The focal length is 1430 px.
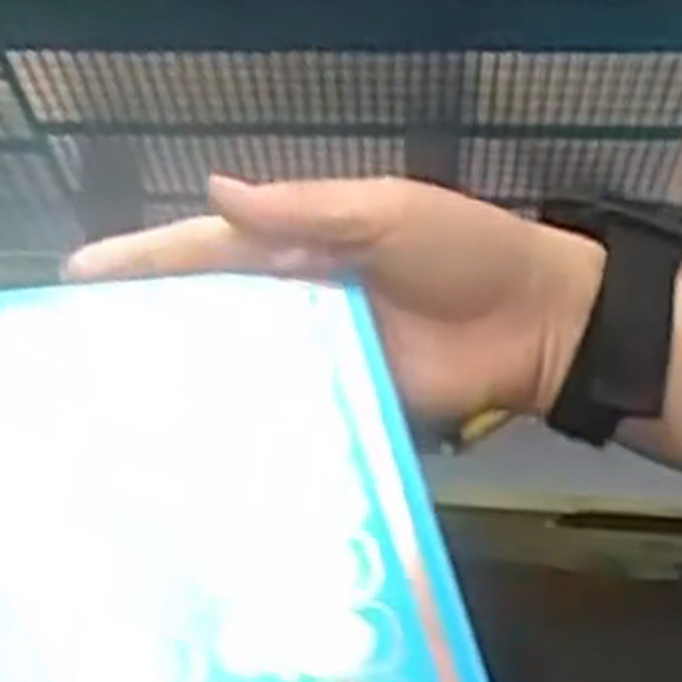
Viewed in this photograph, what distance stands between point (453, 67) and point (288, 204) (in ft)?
0.52

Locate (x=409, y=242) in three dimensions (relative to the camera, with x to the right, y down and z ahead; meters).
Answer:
(0.020, -0.030, 0.430)

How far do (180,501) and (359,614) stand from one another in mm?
55

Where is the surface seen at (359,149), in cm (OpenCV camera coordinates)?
(0.8, -8.3, 62.2)

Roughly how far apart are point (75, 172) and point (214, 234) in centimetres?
24.4

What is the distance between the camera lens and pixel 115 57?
0.57 metres

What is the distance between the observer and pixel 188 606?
35.0 cm

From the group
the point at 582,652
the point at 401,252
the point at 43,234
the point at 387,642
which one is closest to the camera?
the point at 387,642

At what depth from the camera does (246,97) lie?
589mm

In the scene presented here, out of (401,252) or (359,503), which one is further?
(401,252)

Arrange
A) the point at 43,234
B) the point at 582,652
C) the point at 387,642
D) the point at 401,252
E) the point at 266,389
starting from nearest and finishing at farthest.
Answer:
the point at 387,642 < the point at 266,389 < the point at 401,252 < the point at 43,234 < the point at 582,652

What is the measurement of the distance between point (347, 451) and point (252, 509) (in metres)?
0.03

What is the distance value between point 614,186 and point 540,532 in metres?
0.16

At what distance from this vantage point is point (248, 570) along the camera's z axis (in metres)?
0.36

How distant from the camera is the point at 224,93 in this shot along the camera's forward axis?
0.59 metres

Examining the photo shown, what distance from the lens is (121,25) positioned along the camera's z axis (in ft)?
1.81

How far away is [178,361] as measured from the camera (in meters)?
0.40

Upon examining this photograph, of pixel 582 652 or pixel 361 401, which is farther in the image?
pixel 582 652

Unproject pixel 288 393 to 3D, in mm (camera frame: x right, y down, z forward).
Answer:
(-14, 14, 393)

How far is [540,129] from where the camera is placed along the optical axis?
60.6 cm

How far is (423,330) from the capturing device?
44.9 centimetres

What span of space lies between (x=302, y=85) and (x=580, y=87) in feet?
0.37
